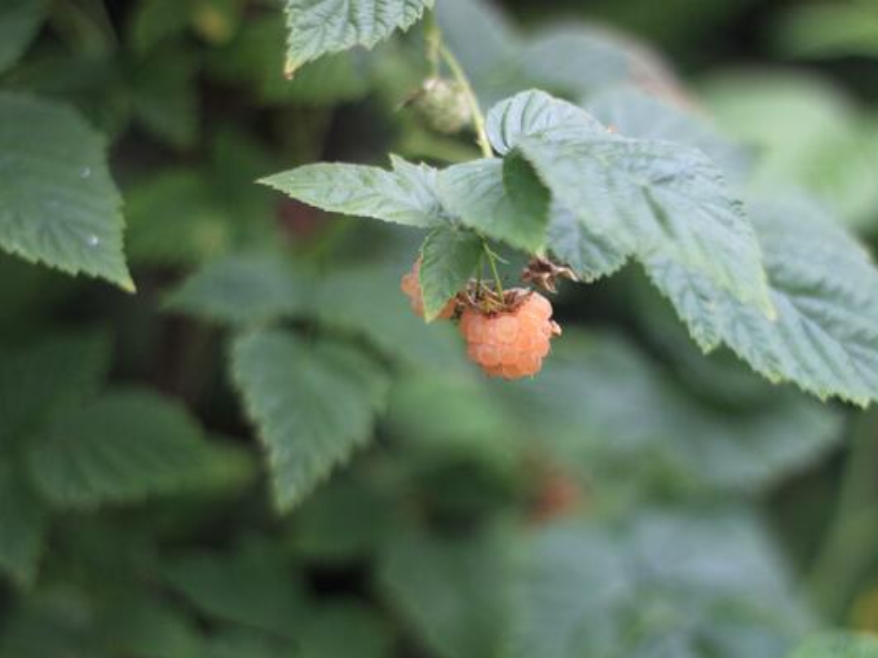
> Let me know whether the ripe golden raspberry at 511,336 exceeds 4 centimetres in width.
no
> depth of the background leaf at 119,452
approximately 47.2 centimetres
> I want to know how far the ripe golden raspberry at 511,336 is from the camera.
approximately 35.5 centimetres
